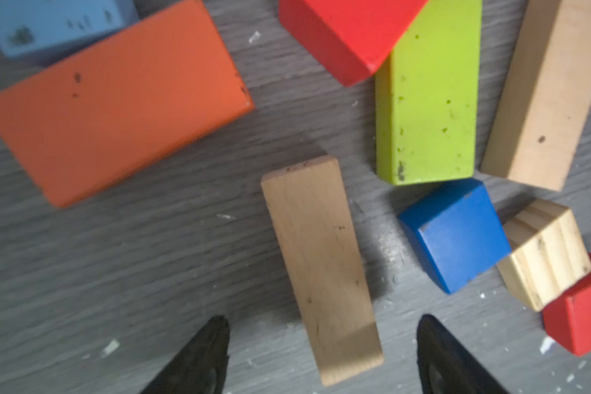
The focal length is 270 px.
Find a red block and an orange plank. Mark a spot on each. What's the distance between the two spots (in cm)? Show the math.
Red block: at (586, 317), depth: about 11.2 cm
Orange plank: at (105, 112), depth: about 6.9 cm
Difference across the image: about 18.3 cm
Depth difference = 11.2 - 6.9 = 4.3 cm
Total distance = sqrt(difference across the image^2 + depth difference^2) = sqrt(18.3^2 + 4.3^2) = 18.8 cm
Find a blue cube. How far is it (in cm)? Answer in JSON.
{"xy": [451, 224], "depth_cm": 9.3}
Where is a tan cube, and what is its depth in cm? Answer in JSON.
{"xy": [546, 264], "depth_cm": 10.4}
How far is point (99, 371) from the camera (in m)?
0.096
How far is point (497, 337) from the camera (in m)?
0.125
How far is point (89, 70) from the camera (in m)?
0.067
